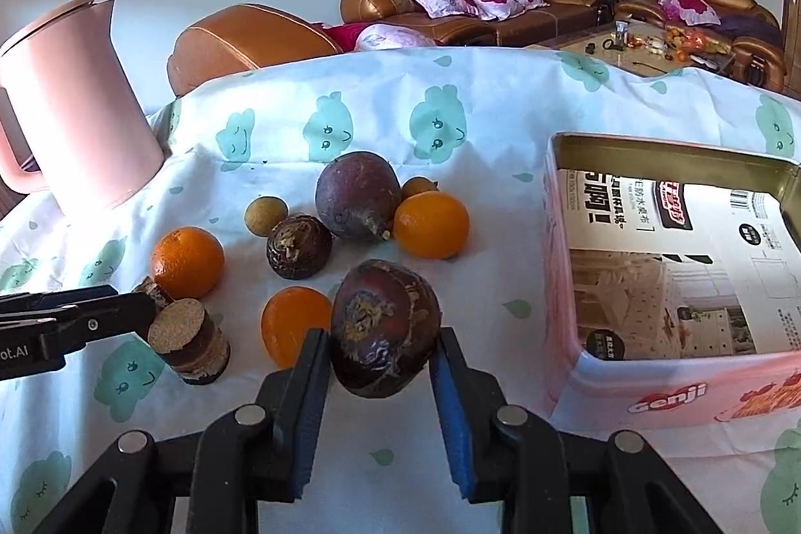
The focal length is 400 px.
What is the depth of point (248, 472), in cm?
6.1
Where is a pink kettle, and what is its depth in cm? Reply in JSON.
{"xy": [68, 116], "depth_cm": 28.2}
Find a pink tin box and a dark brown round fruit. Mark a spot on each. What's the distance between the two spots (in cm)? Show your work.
Pink tin box: pixel (695, 361), depth ~ 8.9 cm
Dark brown round fruit: pixel (385, 309), depth ~ 10.6 cm
Gap across the image ~ 9.8 cm
Depth gap = 10.6 - 8.9 = 1.7 cm
Total distance = sqrt(gap across the image**2 + depth gap**2) = sqrt(9.8**2 + 1.7**2) = 9.9 cm
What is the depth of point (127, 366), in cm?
18.6
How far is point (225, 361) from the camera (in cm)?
18.2
